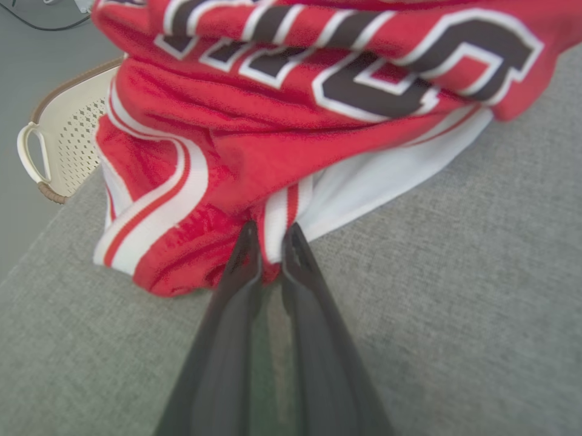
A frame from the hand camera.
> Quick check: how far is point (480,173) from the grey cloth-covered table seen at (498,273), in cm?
roughly 3.9 cm
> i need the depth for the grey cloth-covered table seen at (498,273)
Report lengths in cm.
roughly 9.6 cm
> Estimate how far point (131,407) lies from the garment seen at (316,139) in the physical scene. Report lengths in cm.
roughly 10.3 cm
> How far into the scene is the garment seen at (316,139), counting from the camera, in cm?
roughly 9.1 cm
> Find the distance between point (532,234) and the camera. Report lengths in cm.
roughly 10.1 cm
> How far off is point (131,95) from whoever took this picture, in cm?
roughly 9.5 cm
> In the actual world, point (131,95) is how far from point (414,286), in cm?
roughly 11.3 cm
